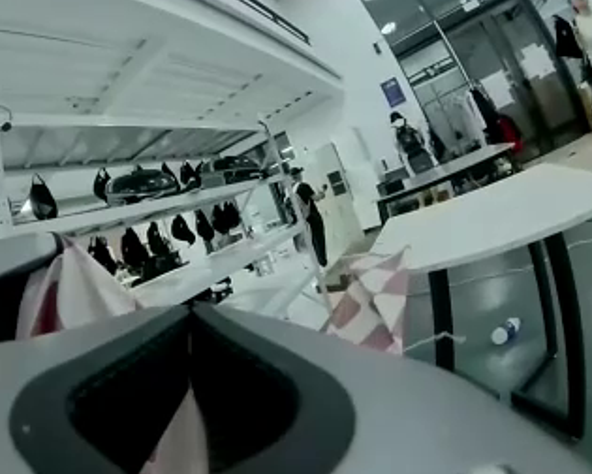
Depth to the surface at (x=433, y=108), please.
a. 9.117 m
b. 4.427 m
b
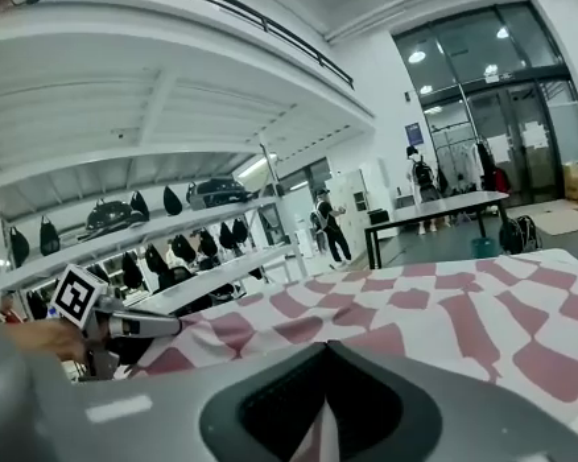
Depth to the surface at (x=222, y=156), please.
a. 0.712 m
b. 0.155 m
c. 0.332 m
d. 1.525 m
d
